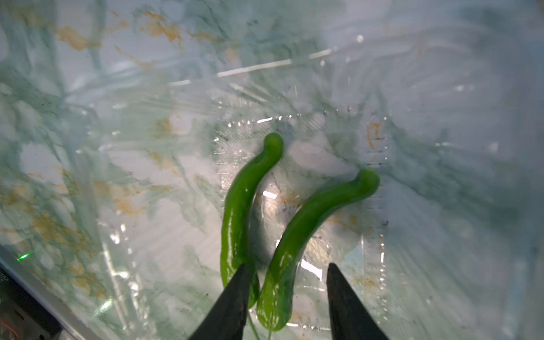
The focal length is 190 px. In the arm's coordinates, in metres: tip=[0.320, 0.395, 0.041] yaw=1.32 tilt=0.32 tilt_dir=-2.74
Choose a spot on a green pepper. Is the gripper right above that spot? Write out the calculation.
Green pepper: at (274, 303)
Spot straight below the gripper: (283, 268)
Gap right in the picture ≈ -0.004 m
Gap up in the picture ≈ -0.021 m
Picture right, in the arm's axes = (cos(yaw), sin(yaw)) = (cos(1.32), sin(1.32)) = (0.248, 0.969)
Picture up, in the arm's axes = (-sin(yaw), cos(yaw)) = (-0.969, 0.248)
Move = gap right · picture right + gap up · picture up = -0.004 · (0.248, 0.969) + (-0.021) · (-0.969, 0.248) = (0.019, -0.009) m
Target = tip + move = (0.320, 0.395) + (0.019, -0.009) = (0.339, 0.386) m
Distance to move = √(0.019² + (-0.009)²) = 0.021 m
Lined up (within 0.02 m)? 0.021 ≥ 0.02, so no
